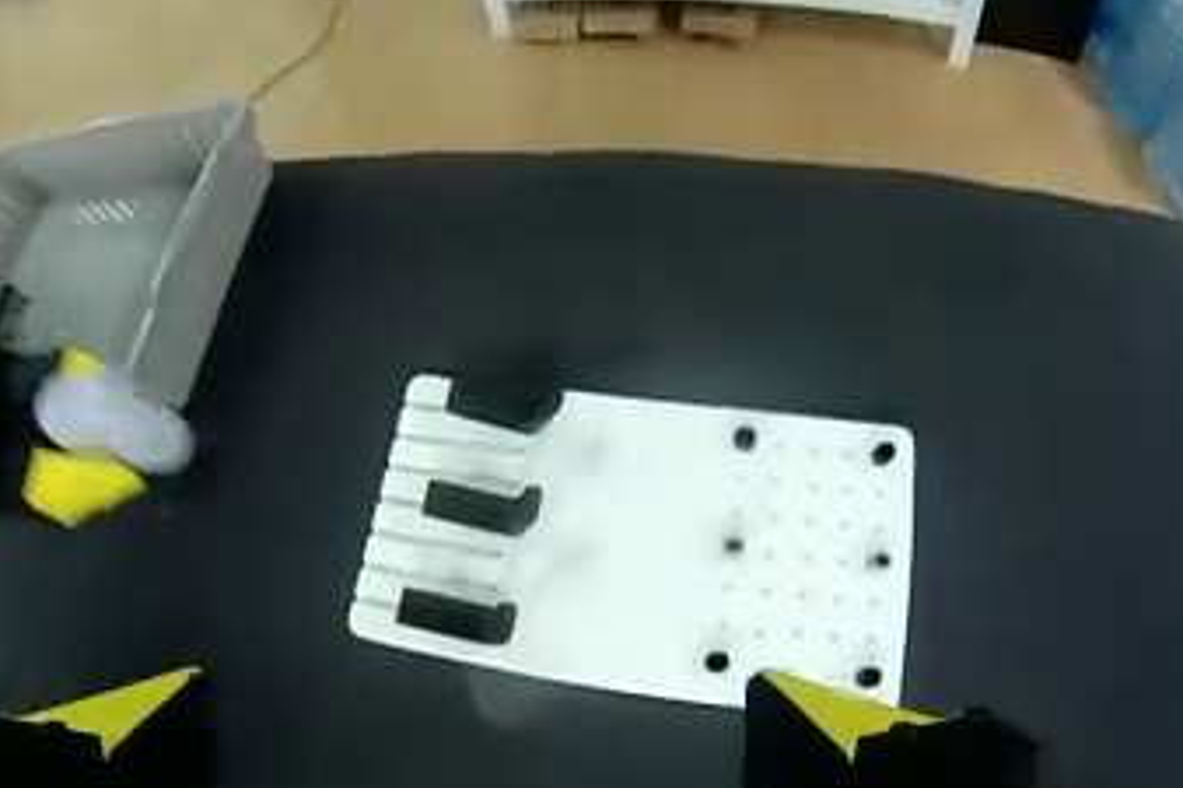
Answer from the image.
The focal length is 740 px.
The true width of the whole board at <799, 558> is 6 inches.
From the lens, the whole board at <799, 558> is about 14 inches away.
